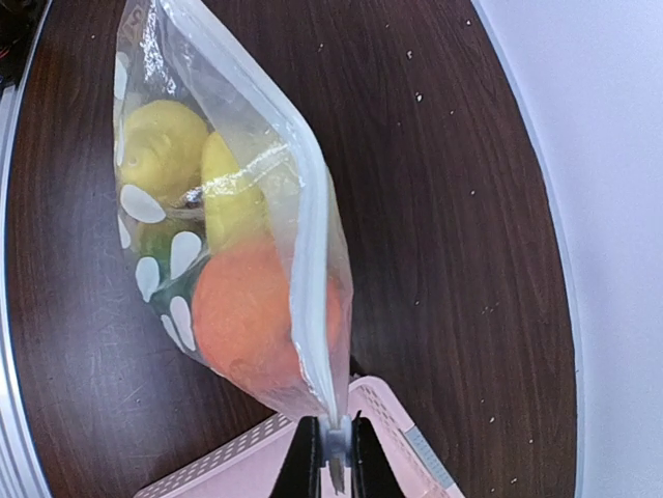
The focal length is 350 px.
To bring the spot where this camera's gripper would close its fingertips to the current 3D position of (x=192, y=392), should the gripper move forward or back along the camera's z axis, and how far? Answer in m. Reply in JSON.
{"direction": "forward", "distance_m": 0.213}

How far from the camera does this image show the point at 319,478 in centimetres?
6.3

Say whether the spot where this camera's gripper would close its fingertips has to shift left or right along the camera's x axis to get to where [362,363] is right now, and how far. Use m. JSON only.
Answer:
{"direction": "right", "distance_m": 0.024}

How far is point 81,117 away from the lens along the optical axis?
32.1 centimetres

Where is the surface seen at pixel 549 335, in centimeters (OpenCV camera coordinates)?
(28.5, 11.9, 40.2)

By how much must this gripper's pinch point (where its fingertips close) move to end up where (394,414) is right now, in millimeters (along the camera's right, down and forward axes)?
(45, 82, 171)

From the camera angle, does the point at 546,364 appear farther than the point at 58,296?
Yes

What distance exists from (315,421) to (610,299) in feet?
1.522

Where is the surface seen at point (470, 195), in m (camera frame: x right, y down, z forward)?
(0.164, -0.063, 0.406)

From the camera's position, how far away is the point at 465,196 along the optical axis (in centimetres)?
40.4

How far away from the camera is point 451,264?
1.263 ft

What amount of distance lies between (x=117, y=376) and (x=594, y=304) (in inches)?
23.21

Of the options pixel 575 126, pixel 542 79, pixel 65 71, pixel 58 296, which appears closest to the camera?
pixel 58 296

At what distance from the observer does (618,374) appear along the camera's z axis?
349 mm

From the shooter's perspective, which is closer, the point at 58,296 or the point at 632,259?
the point at 58,296

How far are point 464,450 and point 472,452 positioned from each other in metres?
0.014

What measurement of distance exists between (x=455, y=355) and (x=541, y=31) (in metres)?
0.479

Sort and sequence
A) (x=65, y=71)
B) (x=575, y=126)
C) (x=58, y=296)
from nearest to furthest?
1. (x=58, y=296)
2. (x=65, y=71)
3. (x=575, y=126)

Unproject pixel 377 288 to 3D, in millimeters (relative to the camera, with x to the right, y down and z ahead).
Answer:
(42, 44, 362)

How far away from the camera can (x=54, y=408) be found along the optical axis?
26.5 centimetres

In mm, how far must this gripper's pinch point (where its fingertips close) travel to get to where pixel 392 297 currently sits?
277

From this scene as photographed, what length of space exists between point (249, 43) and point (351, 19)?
149 mm

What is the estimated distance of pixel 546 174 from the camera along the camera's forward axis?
1.462 feet

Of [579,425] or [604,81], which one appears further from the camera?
[579,425]

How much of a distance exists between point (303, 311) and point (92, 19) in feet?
1.806

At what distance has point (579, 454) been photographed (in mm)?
387

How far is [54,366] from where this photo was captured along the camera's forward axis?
0.273m
